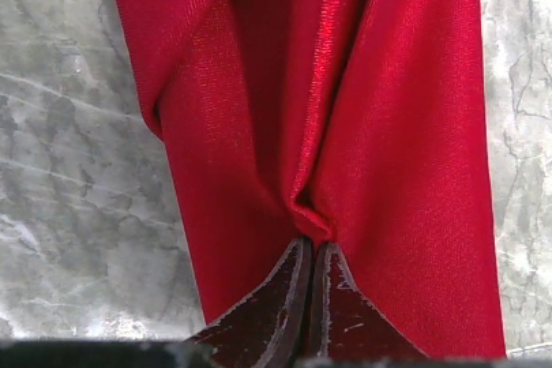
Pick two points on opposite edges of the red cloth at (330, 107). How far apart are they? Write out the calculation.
Actual span ~ 9.4 cm
Edges: (145, 117), (483, 99)
Span in pixels = sqrt((483 - 145)**2 + (117 - 99)**2) = 338 px
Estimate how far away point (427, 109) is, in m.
0.15
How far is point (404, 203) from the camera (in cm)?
15.1
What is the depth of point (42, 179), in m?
0.13
